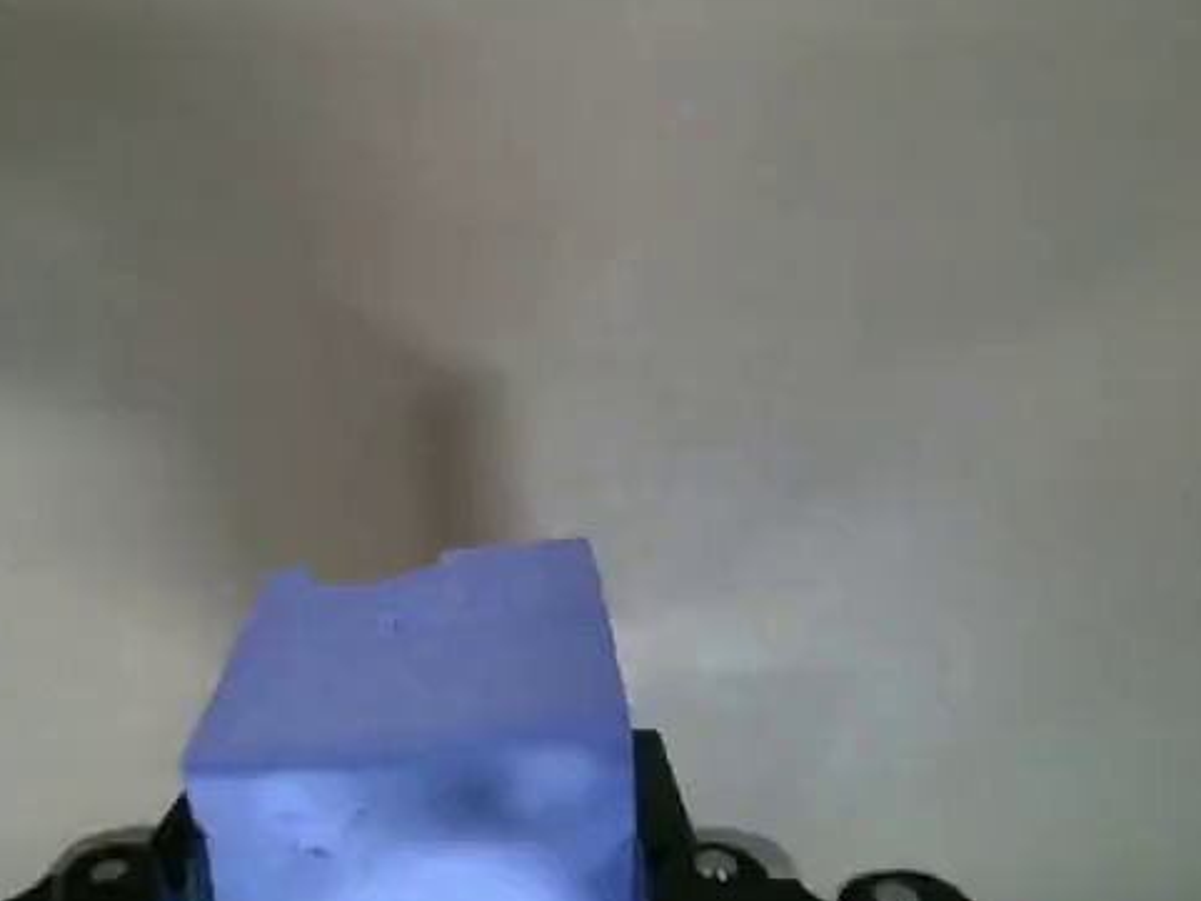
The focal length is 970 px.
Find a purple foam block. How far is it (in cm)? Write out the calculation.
Pixel: (410, 779)
Edges: (194, 810), (632, 774)
Apparent size = √((632 - 194)² + (810 - 774)²) = 439 px
True size ≈ 5.4 cm
Distance from the camera = focal length · true size / apparent size = 970 · 5.4 / 439 = 11.9 cm
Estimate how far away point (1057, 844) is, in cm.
26.0
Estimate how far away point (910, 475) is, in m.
0.22
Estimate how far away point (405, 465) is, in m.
0.21
